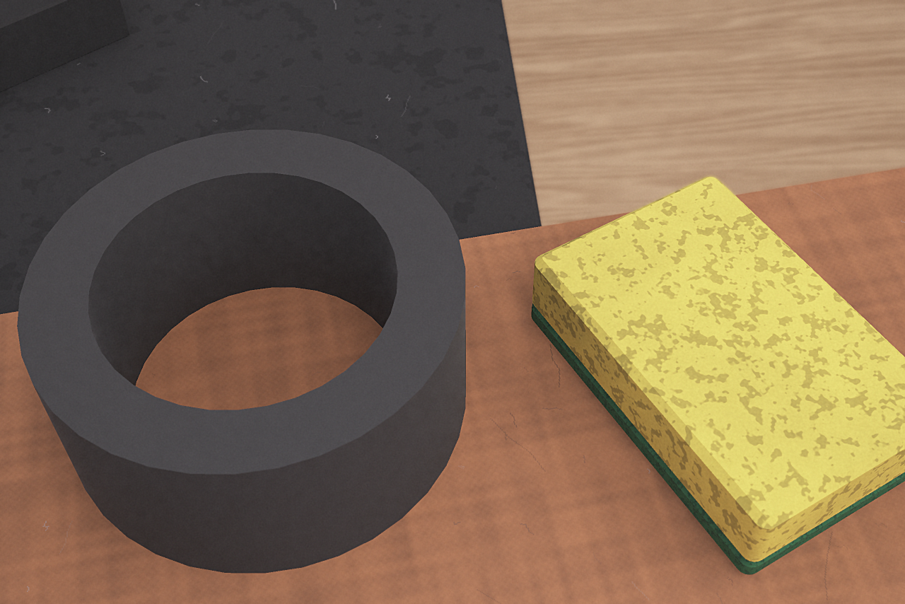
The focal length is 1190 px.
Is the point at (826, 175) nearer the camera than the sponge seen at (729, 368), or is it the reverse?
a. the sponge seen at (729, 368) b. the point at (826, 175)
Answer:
a
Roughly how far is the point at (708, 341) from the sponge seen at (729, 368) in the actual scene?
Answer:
10mm
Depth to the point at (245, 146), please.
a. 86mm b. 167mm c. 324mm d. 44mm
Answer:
c
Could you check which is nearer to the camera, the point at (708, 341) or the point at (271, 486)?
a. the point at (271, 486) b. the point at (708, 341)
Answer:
a
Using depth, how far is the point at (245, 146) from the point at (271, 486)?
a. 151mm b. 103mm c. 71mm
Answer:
b
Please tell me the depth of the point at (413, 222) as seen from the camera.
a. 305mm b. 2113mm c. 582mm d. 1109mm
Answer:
a
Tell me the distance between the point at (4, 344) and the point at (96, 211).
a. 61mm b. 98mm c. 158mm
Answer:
a
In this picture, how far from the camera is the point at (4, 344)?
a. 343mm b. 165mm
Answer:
a
